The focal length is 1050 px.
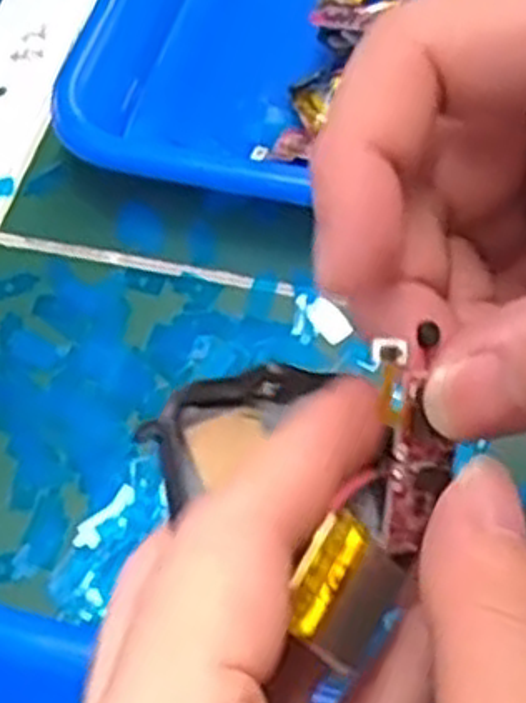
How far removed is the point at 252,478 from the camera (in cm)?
15.5

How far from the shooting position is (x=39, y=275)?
337 millimetres

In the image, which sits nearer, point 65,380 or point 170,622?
point 170,622

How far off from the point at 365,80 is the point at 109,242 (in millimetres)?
193

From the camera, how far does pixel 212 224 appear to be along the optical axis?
342mm

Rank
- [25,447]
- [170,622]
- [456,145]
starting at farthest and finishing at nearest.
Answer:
1. [25,447]
2. [456,145]
3. [170,622]

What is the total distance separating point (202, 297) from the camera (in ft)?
1.076

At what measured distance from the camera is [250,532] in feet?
0.485

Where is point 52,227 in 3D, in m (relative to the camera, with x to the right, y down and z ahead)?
(-0.070, -0.042, 0.348)

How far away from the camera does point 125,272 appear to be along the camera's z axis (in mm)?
335

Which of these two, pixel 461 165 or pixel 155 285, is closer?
pixel 461 165

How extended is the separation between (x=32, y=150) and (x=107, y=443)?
0.117 metres

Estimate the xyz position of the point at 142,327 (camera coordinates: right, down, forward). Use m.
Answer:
(-0.037, -0.008, 0.325)

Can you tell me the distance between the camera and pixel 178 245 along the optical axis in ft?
1.119

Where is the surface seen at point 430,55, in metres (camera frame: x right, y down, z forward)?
(0.026, -0.046, 0.161)

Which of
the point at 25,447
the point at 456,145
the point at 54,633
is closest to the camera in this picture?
the point at 456,145

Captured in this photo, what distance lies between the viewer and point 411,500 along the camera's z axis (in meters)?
0.174

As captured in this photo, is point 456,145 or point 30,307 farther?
point 30,307

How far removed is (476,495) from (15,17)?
11.91 inches

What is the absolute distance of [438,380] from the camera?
168 mm

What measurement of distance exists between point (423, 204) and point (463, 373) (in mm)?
35

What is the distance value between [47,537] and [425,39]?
0.187m
